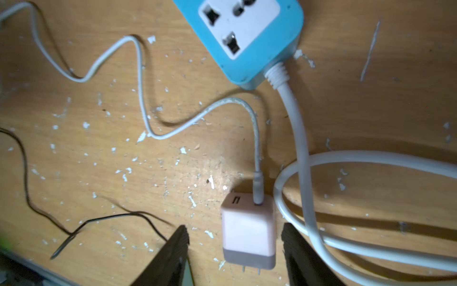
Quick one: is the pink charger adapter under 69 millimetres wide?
Yes
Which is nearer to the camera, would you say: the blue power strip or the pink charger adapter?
The blue power strip
